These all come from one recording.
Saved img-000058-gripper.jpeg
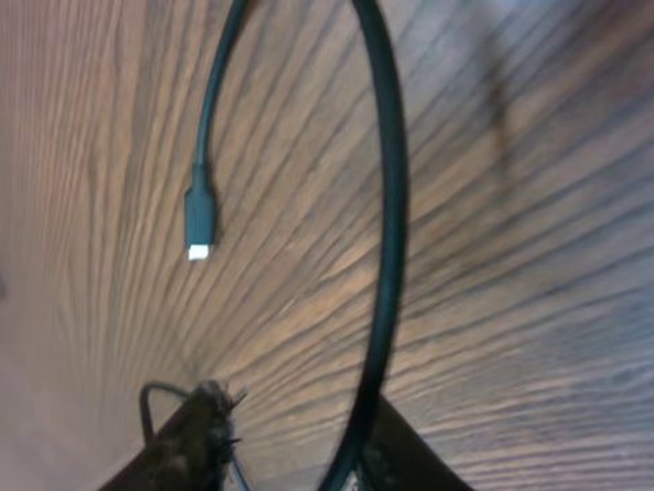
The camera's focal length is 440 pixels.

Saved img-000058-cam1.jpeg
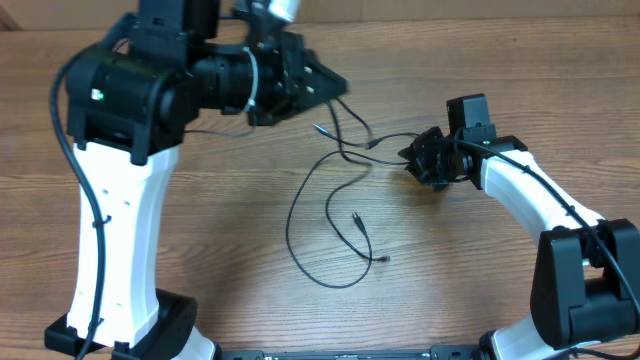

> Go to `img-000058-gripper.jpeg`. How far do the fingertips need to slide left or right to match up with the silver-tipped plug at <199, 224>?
Left: 3.9 centimeters.
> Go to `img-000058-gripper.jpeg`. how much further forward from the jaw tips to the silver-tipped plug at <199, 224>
9.1 centimeters.
